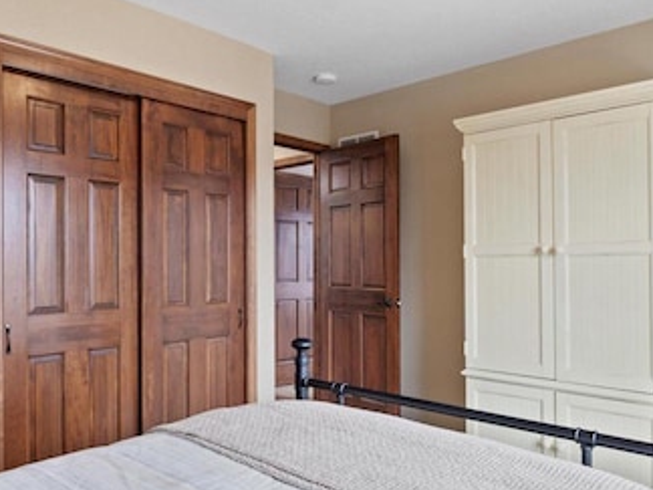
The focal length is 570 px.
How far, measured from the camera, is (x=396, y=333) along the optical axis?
3899mm

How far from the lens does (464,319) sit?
346 centimetres

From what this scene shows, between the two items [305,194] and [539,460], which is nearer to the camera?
[539,460]

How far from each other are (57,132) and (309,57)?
1.58 meters

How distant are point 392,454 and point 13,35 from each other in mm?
2362

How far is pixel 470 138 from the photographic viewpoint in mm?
3192

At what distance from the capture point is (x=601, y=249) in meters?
2.64

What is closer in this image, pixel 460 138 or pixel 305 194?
pixel 460 138

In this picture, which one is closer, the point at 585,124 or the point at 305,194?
the point at 585,124

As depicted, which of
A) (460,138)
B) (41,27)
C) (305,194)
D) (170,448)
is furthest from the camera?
(305,194)

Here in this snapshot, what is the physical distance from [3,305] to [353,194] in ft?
7.77

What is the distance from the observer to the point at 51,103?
9.01 feet

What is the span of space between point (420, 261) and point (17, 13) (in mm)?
2684

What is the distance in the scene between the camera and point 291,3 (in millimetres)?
2906

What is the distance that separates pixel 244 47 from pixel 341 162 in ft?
3.78

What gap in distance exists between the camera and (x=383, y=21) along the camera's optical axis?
308 cm

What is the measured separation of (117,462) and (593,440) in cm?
132

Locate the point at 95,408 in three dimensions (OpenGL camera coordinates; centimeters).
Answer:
(-111, -80, -281)

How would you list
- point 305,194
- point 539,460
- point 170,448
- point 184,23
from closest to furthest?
point 539,460 < point 170,448 < point 184,23 < point 305,194

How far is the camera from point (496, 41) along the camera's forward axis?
3.31 meters

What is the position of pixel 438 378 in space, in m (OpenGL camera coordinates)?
(0.78, -0.92, -3.82)

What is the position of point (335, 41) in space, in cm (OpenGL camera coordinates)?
(7, 119, -337)

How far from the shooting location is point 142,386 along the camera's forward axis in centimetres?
297
